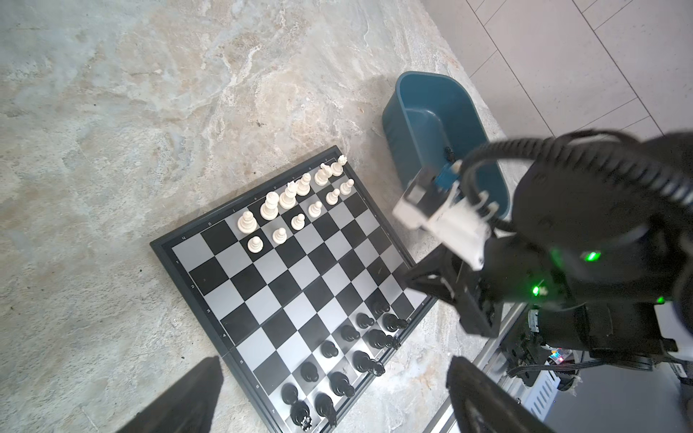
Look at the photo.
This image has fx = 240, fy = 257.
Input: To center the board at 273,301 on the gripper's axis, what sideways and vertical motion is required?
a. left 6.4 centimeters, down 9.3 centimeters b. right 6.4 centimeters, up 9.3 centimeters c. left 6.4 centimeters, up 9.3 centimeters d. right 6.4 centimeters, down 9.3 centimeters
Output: a
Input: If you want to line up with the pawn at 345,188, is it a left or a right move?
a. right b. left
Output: a
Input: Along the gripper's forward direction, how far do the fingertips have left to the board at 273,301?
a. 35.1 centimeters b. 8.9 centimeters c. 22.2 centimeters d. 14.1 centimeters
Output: d
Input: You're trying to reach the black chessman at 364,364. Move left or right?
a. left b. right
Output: b
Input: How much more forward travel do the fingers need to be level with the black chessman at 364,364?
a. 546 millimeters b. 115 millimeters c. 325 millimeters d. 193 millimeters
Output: b
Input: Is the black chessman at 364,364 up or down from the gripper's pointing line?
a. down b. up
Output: a
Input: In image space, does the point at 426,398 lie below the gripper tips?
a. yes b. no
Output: a
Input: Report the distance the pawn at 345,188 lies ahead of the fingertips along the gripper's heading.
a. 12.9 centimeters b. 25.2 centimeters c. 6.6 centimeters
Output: b
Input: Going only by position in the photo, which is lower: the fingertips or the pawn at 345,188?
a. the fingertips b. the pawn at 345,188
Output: a
